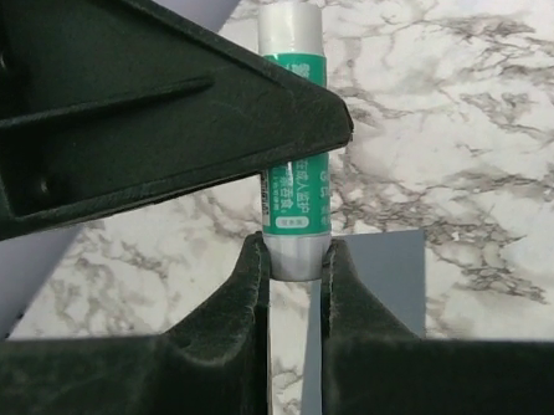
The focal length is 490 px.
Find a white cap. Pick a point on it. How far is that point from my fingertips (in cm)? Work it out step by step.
Where the fingertips would meet: at (307, 251), depth ≈ 14.9 cm
White cap: at (288, 25), depth ≈ 12.7 cm
Ahead = object depth − fingertip depth = 12.7 − 14.9 = -2.2 cm
Right of the fingertips ≈ -0.4 cm
Down from the fingertips ≈ -6.2 cm
Straight-line distance = √(ahead² + right² + down²) = √((-2.2)² + (-0.4)² + (-6.2)²) = 6.6 cm
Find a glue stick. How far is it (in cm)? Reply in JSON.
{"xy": [296, 196], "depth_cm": 12.8}
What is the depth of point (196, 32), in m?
0.116
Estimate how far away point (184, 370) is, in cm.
4.2
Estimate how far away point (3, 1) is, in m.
0.114
